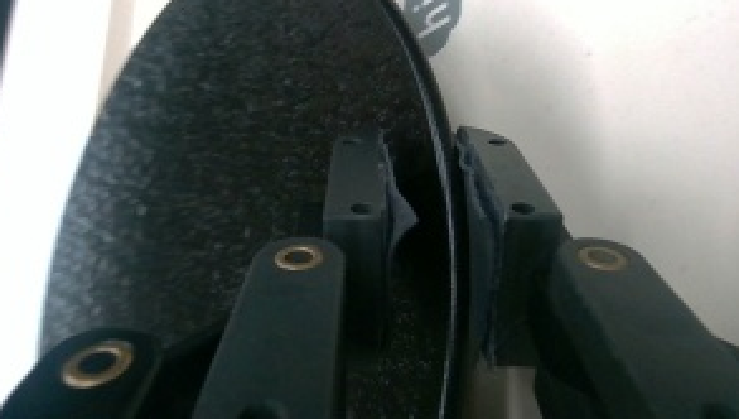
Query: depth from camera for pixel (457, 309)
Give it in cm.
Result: 8.9cm.
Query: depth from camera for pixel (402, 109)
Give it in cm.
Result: 11.0cm.
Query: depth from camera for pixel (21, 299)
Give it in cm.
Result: 32.0cm.
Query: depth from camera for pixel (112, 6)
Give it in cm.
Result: 27.0cm.
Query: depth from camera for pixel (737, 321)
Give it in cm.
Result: 8.8cm.
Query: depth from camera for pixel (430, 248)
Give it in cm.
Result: 9.7cm.
